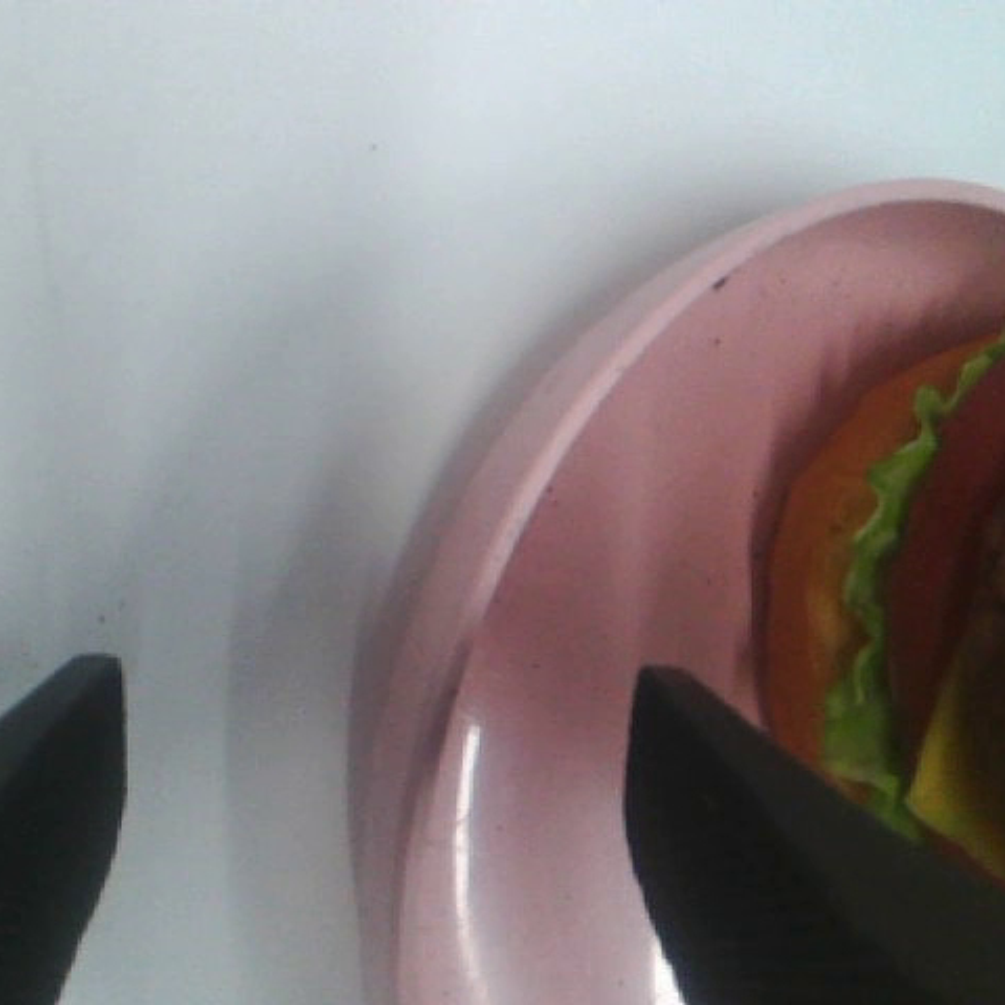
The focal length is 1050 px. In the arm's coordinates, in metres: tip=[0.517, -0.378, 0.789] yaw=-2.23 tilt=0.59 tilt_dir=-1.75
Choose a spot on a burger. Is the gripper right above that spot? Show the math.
Burger: at (913, 576)
Going straight down, the gripper lands at: (280, 672)
Error right in the image ≈ 0.075 m
Error up in the image ≈ 0.014 m
Image right, in the arm's axes = (cos(yaw), sin(yaw)) = (cos(-2.23), sin(-2.23)) = (-0.612, -0.790)
Image up, in the arm's axes = (-sin(yaw), cos(yaw)) = (0.790, -0.612)
Move = error right * image right + error up * image up = 0.075 * (-0.612, -0.790) + 0.014 * (0.790, -0.612) = (-0.035, -0.068) m
New position = tip + move = (0.517, -0.378) + (-0.035, -0.068) = (0.482, -0.446) m
Distance to move = sqrt((-0.035)^2 + (-0.068)^2) = 0.076 m
Lined up (within 0.02 m)? 0.076 >= 0.02, so no
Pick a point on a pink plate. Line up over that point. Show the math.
Pink plate: at (601, 549)
Going straight down, the gripper lands at: (280, 672)
Error right in the image ≈ 0.048 m
Error up in the image ≈ 0.015 m
Image right, in the arm's axes = (cos(yaw), sin(yaw)) = (cos(-2.23), sin(-2.23)) = (-0.612, -0.790)
Image up, in the arm's axes = (-sin(yaw), cos(yaw)) = (0.790, -0.612)
Move = error right * image right + error up * image up = 0.048 * (-0.612, -0.790) + 0.015 * (0.790, -0.612) = (-0.018, -0.047) m
New position = tip + move = (0.517, -0.378) + (-0.018, -0.047) = (0.499, -0.425) m
Distance to move = sqrt((-0.018)^2 + (-0.047)^2) = 0.050 m
Lined up before moving (within 0.02 m)? 0.050 >= 0.02, so no
